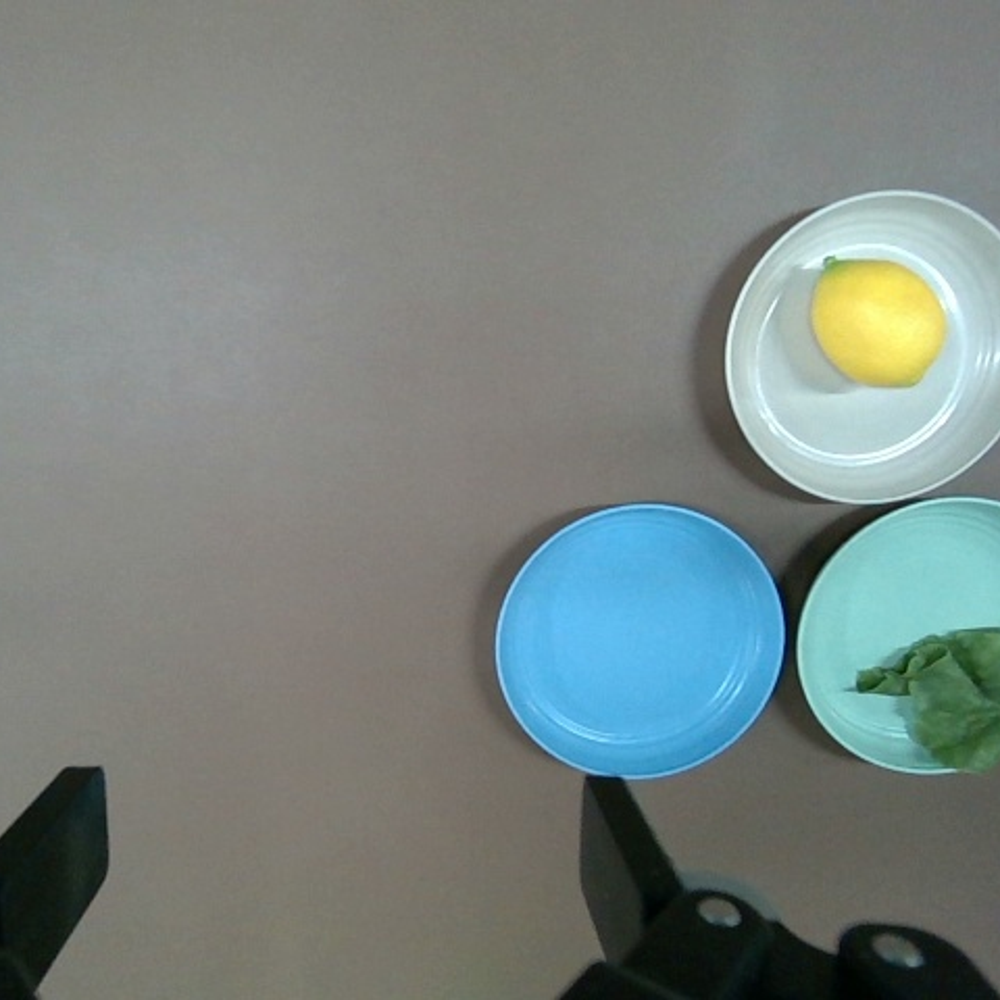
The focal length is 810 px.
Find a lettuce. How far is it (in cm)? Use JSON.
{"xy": [980, 686], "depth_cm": 56.8}
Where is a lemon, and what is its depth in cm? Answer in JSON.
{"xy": [878, 317], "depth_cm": 47.8}
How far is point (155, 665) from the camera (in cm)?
59.5
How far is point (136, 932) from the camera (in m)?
0.635
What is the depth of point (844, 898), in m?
0.612
